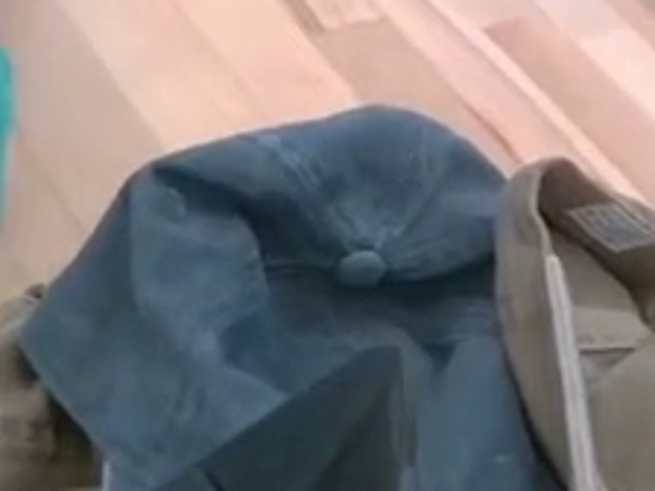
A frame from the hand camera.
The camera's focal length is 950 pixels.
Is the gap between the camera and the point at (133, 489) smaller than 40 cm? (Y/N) Y
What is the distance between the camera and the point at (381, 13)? About 0.498 m.
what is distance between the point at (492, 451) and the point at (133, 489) It comes to 0.094 m.
